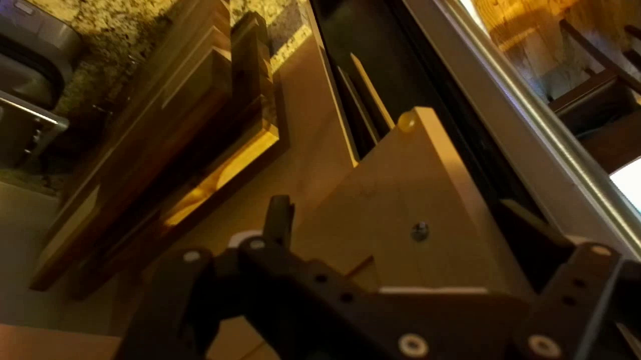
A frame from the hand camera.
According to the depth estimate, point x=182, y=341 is 3.1 in from the camera.
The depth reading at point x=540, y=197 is 11.2 in.
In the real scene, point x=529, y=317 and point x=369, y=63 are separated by 17.8 in, point to point.
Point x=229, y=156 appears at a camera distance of 17.7 in.
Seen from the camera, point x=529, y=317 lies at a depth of 3.0 in.
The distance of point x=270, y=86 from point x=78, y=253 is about 14.3 in.
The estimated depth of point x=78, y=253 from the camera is 20.7 in.
